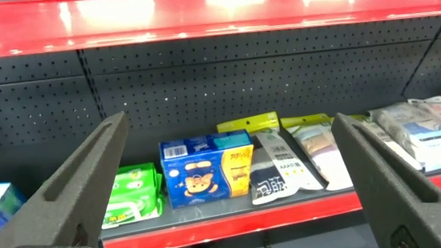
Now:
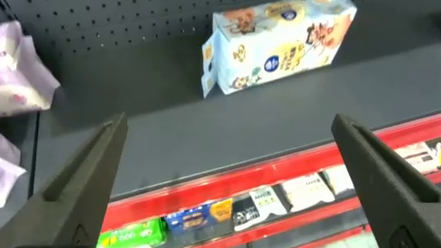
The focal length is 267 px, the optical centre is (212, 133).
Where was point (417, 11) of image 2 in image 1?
out of view
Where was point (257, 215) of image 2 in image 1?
[284, 188]
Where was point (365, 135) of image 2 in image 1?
on the gripper
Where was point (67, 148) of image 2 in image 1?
out of view
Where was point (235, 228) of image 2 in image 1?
[255, 202]
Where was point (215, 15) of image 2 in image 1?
out of view
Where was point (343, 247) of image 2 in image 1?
out of view
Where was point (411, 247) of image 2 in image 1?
on the gripper
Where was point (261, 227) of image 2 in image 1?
[288, 205]
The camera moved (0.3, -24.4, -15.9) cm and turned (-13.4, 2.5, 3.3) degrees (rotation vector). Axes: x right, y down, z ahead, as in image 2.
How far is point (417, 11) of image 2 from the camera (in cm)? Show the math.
Same point in image 1: out of view, so can't triangulate
Depth ~ 56.3 cm
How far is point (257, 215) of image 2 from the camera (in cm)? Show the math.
Same point in image 1: (284, 188)
Lens distortion: small
Corrected for the turn = (284, 188) rotated by (13.4, -2.5, -3.3) degrees = (272, 121)
Shift in y = 121 - 215 = -94 px
Pixels from centre = 121 - 133 = -12 px
Depth = (focal length * move down - pixels from centre * move ahead) / shift = (267 * (-24.4) - (-12) * (-15.9)) / (-94) = (-6514.8 - 190.8) / (-94) = -6705.6 / (-94) = 71.3 cm
